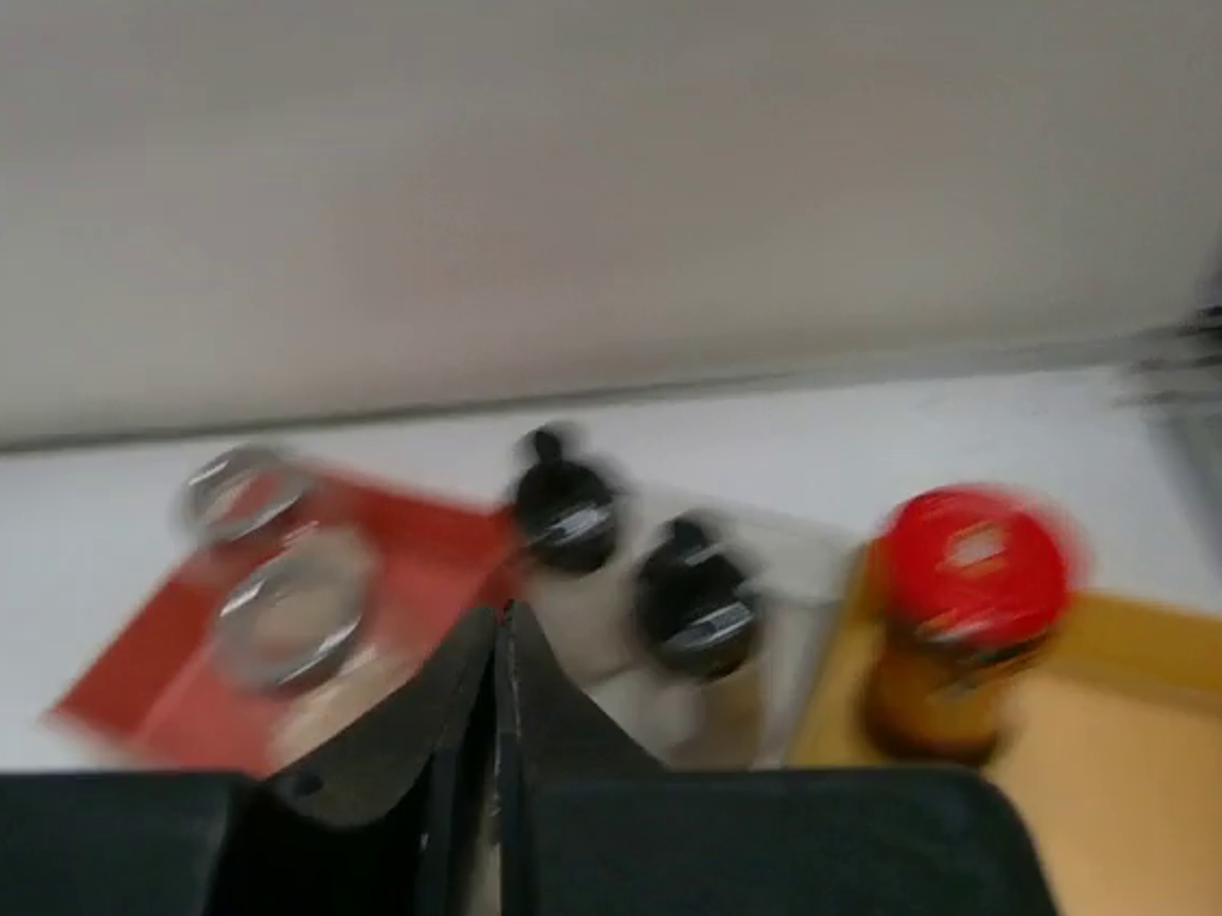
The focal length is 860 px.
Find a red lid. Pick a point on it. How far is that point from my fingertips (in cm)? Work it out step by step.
Where the fingertips would meet: pixel (501, 621), depth ≈ 14.9 cm
Red lid: pixel (977, 563), depth ≈ 29.0 cm
Ahead = object depth - fingertip depth = 29.0 - 14.9 = 14.1 cm
Right of the fingertips ≈ 15.7 cm
Down from the fingertips ≈ -0.1 cm
Total distance = sqrt(ahead^2 + right^2 + down^2) = sqrt(14.1^2 + 15.7^2 + (-0.1)^2) = 21.1 cm
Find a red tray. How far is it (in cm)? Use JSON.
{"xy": [159, 693], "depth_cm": 48.5}
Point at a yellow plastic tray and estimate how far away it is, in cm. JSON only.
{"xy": [1108, 762], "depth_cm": 35.6}
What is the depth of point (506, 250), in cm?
54.2
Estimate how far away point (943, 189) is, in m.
0.479
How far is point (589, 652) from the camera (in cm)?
43.0
